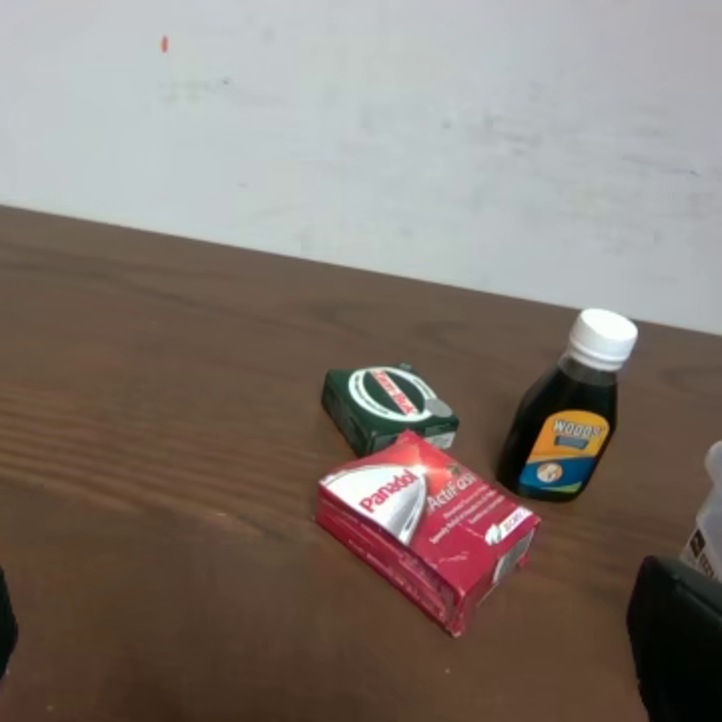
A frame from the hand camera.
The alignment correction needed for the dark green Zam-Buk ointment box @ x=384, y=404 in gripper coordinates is 4.6 centimetres right and 12.1 centimetres down.
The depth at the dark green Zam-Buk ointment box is 38.8 centimetres.
